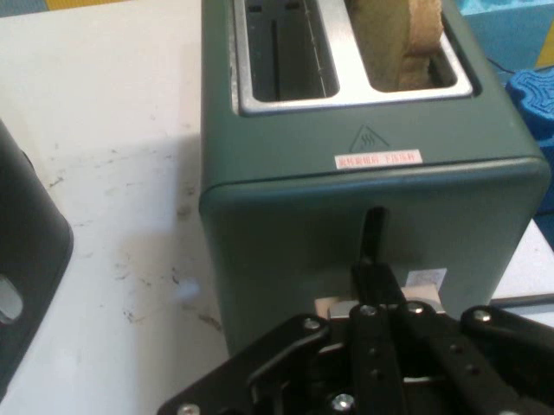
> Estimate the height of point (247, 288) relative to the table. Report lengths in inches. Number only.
3.8
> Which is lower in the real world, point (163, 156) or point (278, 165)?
point (163, 156)
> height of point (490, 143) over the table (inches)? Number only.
6.1
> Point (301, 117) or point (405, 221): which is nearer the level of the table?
point (405, 221)
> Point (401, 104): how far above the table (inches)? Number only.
6.2
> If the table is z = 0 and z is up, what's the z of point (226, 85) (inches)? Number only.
6.2
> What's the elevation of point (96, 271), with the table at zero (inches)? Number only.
0.0
